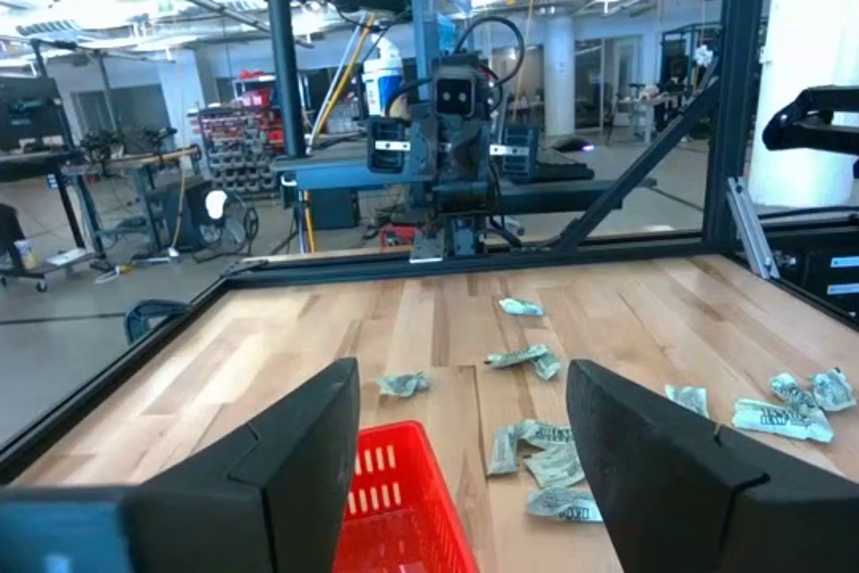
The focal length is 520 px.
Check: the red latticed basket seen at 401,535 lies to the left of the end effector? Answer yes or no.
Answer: Yes.
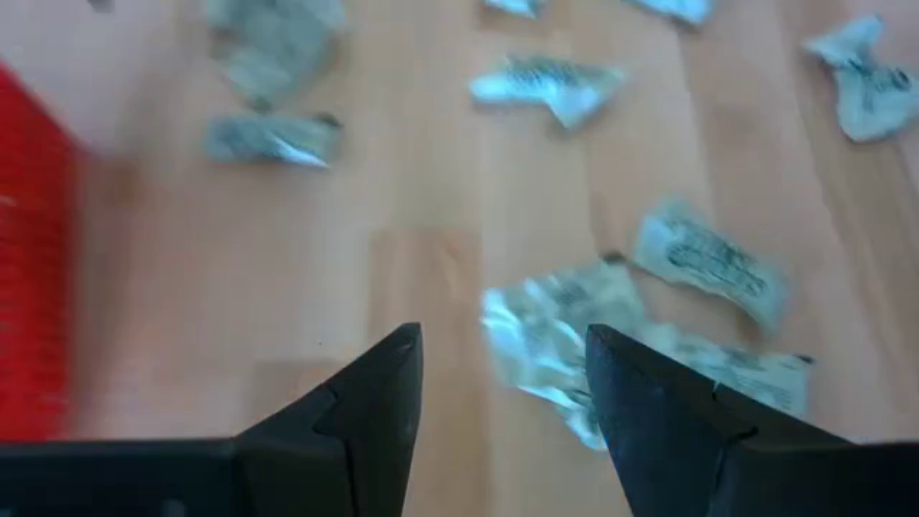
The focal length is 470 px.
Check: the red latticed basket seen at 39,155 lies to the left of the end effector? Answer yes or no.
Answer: Yes.
